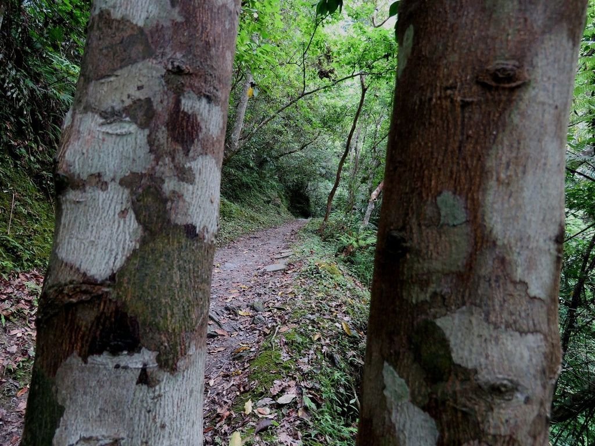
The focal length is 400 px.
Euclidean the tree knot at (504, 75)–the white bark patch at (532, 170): 95 mm.
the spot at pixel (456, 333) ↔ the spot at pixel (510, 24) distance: 301 mm.
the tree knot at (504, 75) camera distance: 387 mm.
